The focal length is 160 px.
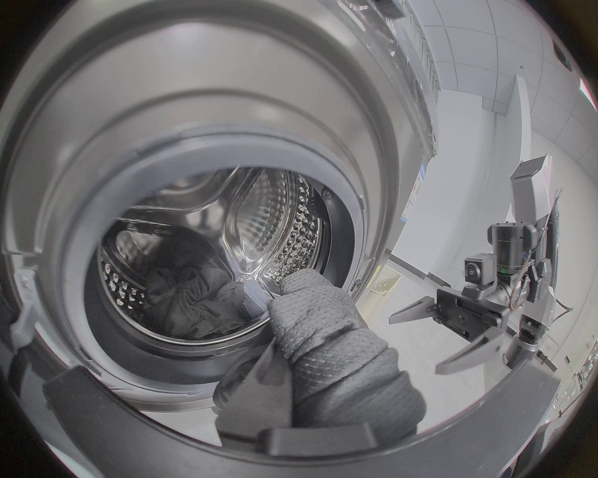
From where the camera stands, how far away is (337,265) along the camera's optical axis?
0.769ft

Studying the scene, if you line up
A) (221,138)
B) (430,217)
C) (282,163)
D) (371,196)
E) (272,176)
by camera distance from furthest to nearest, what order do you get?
(430,217) > (272,176) > (371,196) > (282,163) > (221,138)

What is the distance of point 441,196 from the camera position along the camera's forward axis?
67.06 inches

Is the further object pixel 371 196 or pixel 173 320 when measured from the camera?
pixel 173 320

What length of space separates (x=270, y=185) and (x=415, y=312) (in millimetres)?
416

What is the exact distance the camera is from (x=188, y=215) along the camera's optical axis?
30.3 cm

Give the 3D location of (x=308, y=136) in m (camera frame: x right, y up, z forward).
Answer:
(0.007, 0.064, 0.091)

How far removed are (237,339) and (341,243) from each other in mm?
244

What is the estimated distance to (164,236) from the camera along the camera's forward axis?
0.291 meters

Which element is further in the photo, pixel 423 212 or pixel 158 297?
pixel 423 212

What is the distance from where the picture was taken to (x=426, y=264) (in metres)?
1.901

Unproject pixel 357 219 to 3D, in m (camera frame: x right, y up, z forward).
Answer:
(0.063, 0.021, 0.166)

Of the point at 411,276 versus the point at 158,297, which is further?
the point at 411,276

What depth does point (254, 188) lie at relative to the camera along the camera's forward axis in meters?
0.388

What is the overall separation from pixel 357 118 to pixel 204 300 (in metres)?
0.397

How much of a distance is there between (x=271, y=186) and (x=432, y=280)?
2705mm

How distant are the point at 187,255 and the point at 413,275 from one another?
8.162 ft

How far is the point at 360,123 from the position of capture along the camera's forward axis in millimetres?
108

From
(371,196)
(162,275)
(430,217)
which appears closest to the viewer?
(371,196)

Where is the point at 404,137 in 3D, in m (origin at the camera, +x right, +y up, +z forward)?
(0.121, 0.116, 0.145)

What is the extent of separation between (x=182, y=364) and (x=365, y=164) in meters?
0.335

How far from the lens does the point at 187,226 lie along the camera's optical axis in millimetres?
312

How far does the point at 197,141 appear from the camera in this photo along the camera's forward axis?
56 mm
